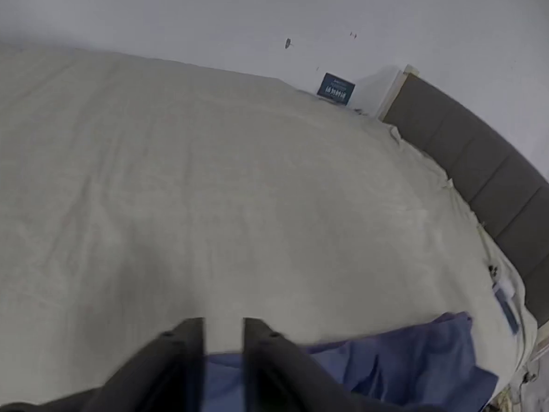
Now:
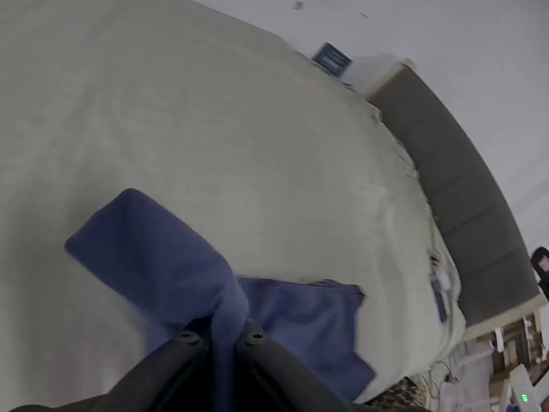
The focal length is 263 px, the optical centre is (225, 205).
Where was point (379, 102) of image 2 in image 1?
[393, 118]
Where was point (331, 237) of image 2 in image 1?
[384, 285]
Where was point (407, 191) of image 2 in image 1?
[447, 204]
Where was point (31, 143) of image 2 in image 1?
[32, 249]
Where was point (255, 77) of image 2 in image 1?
[264, 128]
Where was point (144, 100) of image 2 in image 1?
[149, 180]
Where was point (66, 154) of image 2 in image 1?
[70, 257]
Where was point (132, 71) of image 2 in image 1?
[132, 151]
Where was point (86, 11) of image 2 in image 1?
[78, 95]
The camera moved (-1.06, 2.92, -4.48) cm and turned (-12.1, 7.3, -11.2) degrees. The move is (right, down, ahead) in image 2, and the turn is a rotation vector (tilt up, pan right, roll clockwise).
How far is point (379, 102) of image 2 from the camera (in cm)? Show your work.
In image 1: (393, 118)
Lens distortion: too large to triangulate
Depth ≈ 107.7 cm
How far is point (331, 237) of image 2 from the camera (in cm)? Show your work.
In image 1: (384, 285)
Lens distortion: too large to triangulate
Depth ≈ 44.1 cm
